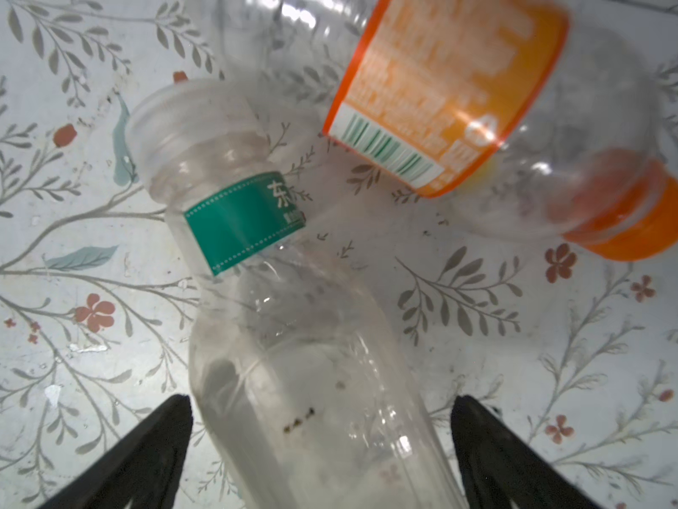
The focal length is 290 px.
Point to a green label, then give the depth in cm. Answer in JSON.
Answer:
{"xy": [242, 222], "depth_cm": 7.8}

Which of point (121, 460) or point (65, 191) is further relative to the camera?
point (65, 191)

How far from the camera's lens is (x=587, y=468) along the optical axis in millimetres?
156

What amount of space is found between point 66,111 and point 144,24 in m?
0.04

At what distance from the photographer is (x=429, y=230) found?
0.13 metres

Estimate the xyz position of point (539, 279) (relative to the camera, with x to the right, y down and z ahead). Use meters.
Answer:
(0.093, 0.011, 0.139)

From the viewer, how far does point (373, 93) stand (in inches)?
2.55

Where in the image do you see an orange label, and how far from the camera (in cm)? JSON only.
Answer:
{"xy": [480, 101], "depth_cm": 6.6}

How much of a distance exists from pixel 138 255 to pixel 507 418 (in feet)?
0.61

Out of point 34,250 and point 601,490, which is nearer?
point 34,250

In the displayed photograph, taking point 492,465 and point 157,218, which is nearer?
point 492,465

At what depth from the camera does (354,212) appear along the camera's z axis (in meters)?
0.12

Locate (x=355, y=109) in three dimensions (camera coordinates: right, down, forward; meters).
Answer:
(0.004, -0.032, 0.067)

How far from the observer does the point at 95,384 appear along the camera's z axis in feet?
0.39

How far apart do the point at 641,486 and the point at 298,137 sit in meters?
0.24

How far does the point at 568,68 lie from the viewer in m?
0.07

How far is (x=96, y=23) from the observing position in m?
0.10

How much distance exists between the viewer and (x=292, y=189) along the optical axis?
0.12 meters
